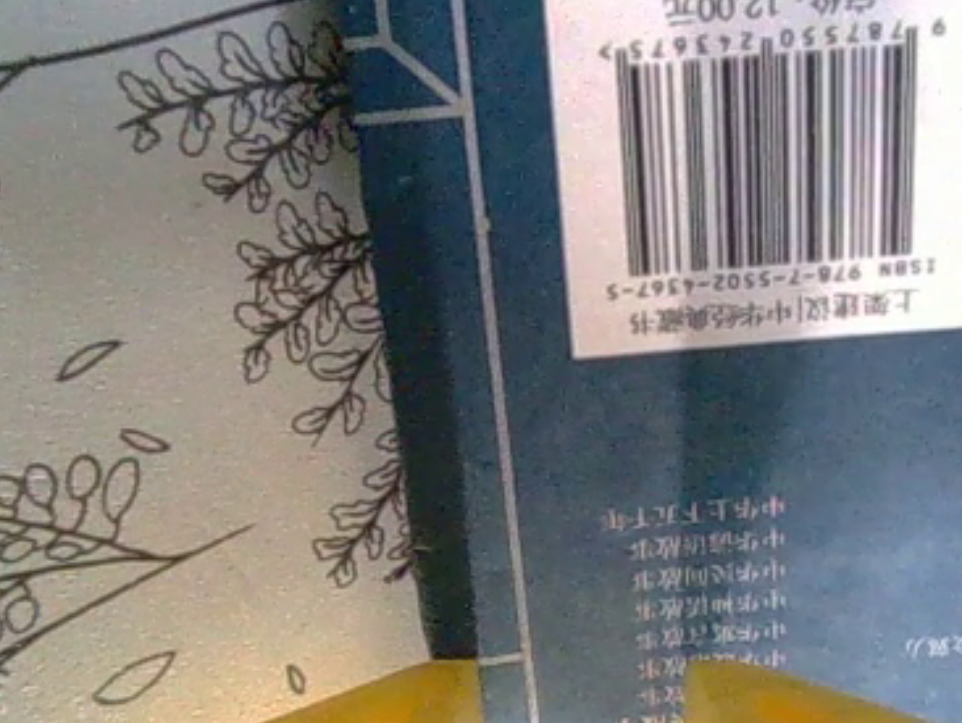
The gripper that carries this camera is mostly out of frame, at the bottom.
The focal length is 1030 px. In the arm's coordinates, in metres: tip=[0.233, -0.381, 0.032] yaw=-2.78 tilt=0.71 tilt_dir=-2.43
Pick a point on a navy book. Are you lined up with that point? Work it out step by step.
Navy book: at (884, 211)
Going straight down, the gripper lands at: (588, 704)
Offset right in the image ≈ 0.016 m
Offset up in the image ≈ 0.045 m
Image right, in the arm's axes = (cos(yaw), sin(yaw)) = (cos(-2.78), sin(-2.78)) = (-0.935, -0.354)
Image up, in the arm's axes = (-sin(yaw), cos(yaw)) = (0.354, -0.935)
Move = offset right · image right + offset up · image up = 0.016 · (-0.935, -0.354) + 0.045 · (0.354, -0.935) = (0.001, -0.048) m
New position = tip + move = (0.233, -0.381) + (0.001, -0.048) = (0.234, -0.429) m
Length of the move = √(0.001² + (-0.048)²) = 0.048 m
Lined up (within 0.02 m)? 0.048 ≥ 0.02, so no
